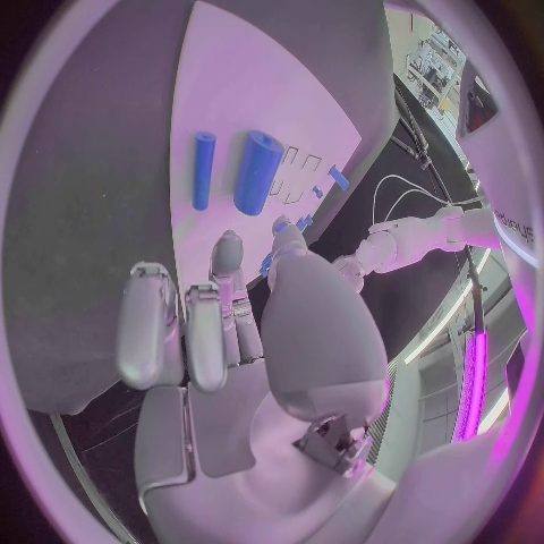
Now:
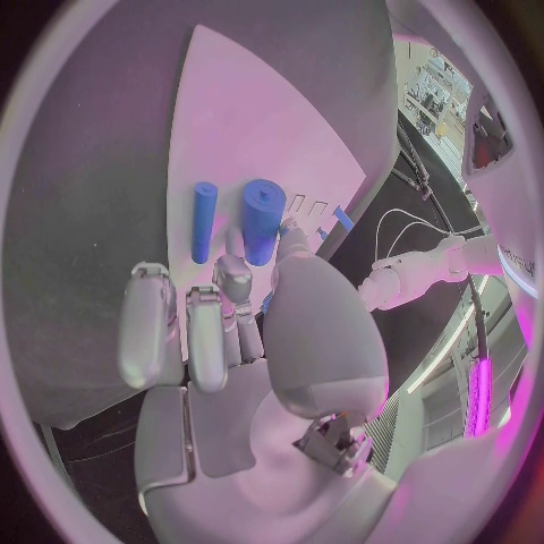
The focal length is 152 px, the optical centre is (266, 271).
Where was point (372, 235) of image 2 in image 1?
[369, 198]
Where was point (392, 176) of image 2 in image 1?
[391, 143]
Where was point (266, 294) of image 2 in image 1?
[266, 255]
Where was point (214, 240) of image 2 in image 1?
[214, 186]
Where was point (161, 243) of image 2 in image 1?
[164, 192]
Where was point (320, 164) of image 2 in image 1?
[313, 120]
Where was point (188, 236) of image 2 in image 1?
[189, 184]
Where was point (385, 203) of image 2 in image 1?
[384, 169]
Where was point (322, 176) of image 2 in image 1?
[316, 132]
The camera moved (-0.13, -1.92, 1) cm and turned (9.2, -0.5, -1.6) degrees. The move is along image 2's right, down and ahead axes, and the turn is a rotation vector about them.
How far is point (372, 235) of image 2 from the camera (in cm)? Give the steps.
Match in image 1: (369, 198)
Lens distortion: too large to triangulate
Depth by eye ≈ 62.6 cm
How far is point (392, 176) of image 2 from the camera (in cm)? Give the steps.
Match in image 1: (391, 143)
Lens distortion: too large to triangulate
Depth by eye ≈ 51.7 cm
